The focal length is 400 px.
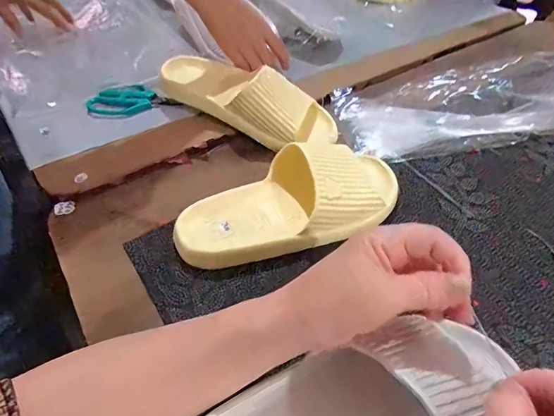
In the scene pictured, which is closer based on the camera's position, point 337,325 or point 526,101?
point 337,325

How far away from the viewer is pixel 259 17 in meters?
0.641

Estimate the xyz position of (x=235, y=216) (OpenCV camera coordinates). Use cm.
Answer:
(-4.2, 0.9, 41.2)

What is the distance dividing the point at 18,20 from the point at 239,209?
58.9 cm

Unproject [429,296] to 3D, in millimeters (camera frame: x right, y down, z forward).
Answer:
(94, 54, 249)

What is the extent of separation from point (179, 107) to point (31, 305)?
0.484 metres

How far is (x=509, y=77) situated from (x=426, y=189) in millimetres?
267

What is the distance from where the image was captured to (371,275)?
0.251 metres

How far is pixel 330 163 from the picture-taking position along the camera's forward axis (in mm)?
428

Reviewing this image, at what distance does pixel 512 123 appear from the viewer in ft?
1.803

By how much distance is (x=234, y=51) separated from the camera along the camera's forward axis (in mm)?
668

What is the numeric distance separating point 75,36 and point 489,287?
29.84 inches

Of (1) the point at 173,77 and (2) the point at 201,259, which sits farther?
(1) the point at 173,77

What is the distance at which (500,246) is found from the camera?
0.417 m

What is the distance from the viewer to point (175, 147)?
1.685 feet

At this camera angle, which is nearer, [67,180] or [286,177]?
[67,180]

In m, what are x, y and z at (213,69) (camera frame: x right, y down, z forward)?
(-0.089, -0.194, 0.567)

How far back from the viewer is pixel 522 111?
56.3 centimetres

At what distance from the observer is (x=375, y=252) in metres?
0.255

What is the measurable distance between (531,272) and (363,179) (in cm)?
18.7

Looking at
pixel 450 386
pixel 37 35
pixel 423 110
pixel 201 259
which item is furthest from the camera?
pixel 37 35

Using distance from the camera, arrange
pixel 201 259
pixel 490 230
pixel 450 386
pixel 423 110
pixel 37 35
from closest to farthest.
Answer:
pixel 450 386
pixel 201 259
pixel 490 230
pixel 423 110
pixel 37 35

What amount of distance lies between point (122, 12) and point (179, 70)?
12.35 inches
